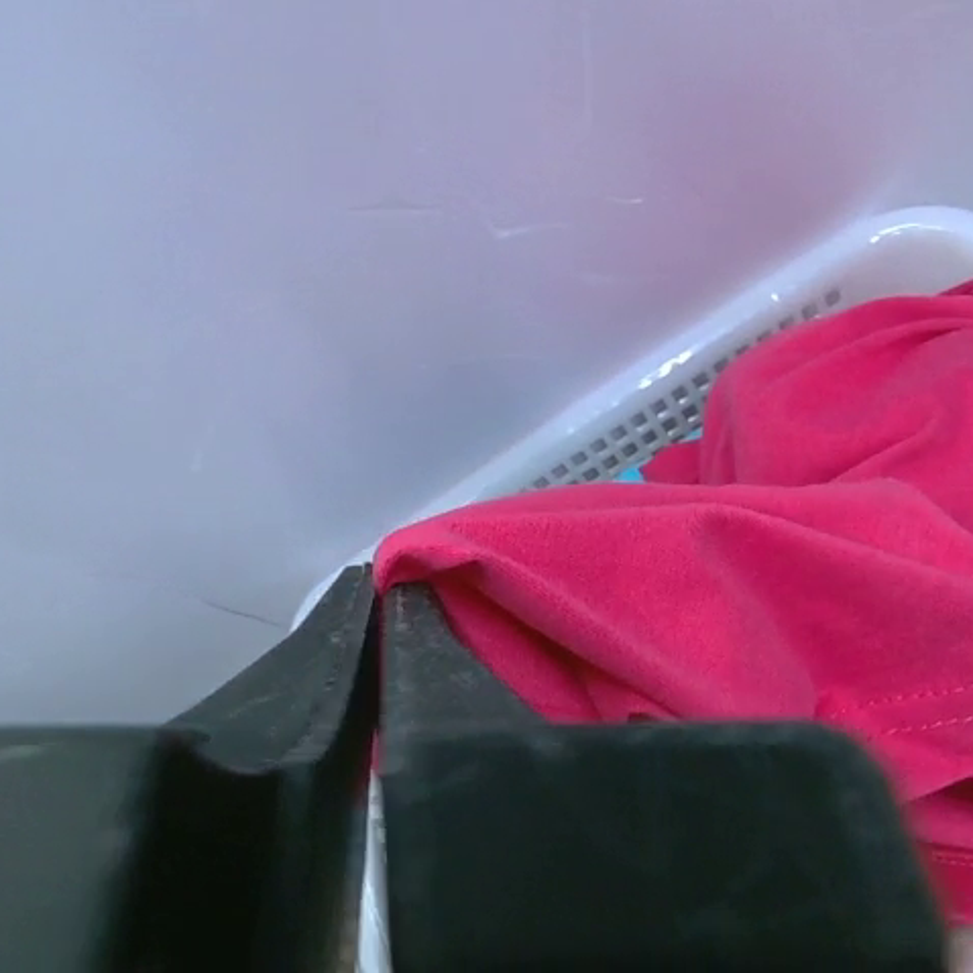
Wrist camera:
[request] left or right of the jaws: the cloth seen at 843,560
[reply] right
